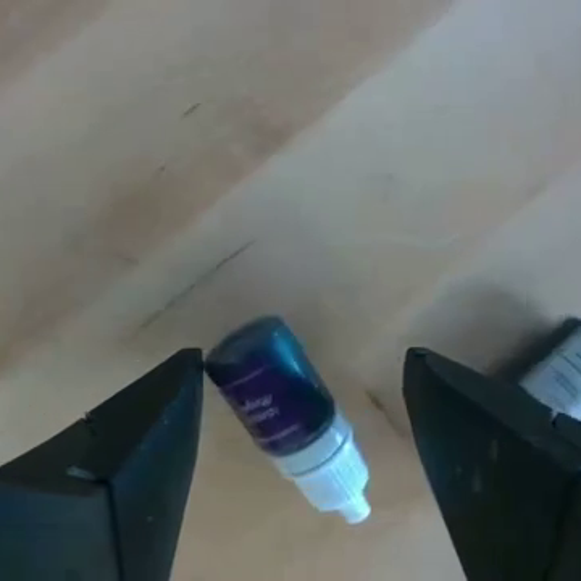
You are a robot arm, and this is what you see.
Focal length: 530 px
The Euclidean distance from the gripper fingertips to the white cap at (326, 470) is 1.9 centimetres.
